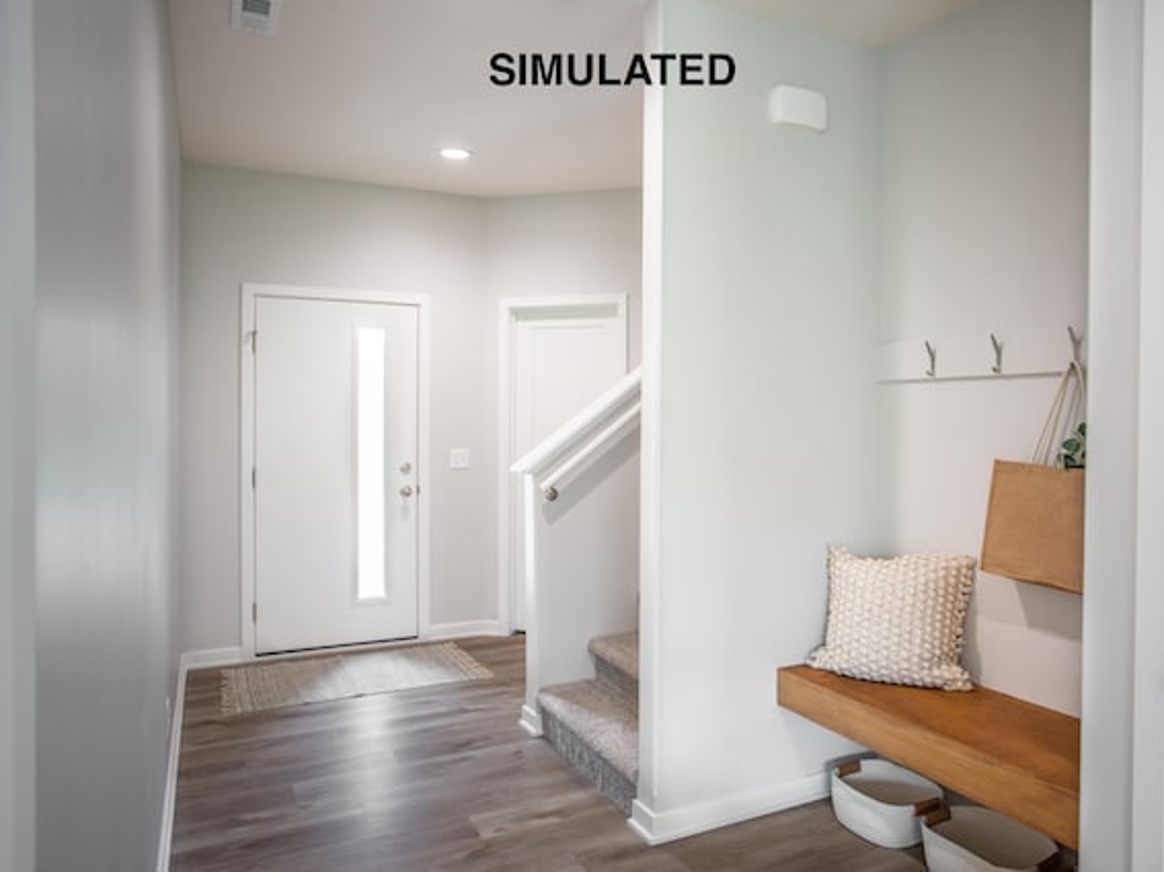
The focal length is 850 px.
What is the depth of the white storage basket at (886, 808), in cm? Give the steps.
Edges: (829, 774), (920, 822)
True size: about 33.7 cm
Size in pixels = sqrt((920 - 829)^2 + (822 - 774)^2) = 103 px
Depth = focal length * true size / size in pixels = 850 * 33.7 / 103 = 278.1 cm
